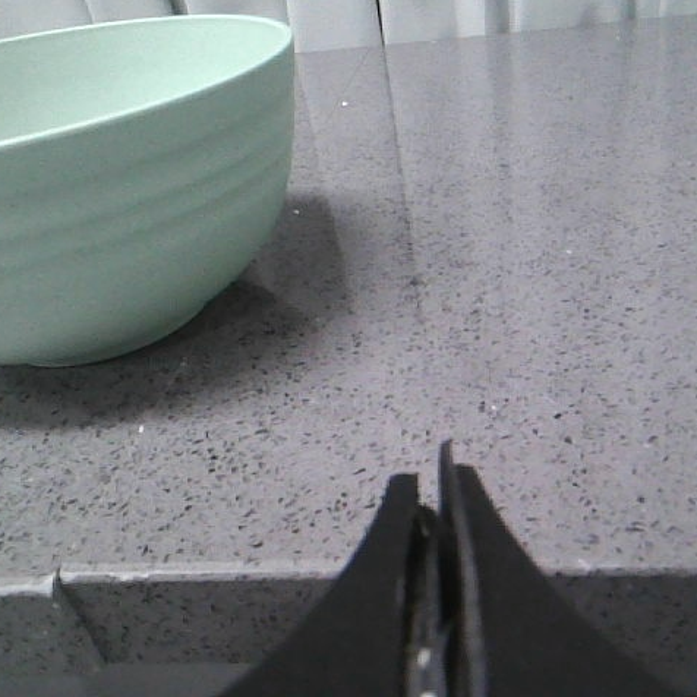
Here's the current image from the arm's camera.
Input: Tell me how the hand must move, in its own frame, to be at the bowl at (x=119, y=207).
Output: Left: 8.9 cm; up: 3.1 cm; forward: 10.5 cm.
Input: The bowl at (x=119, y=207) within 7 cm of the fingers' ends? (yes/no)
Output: No.
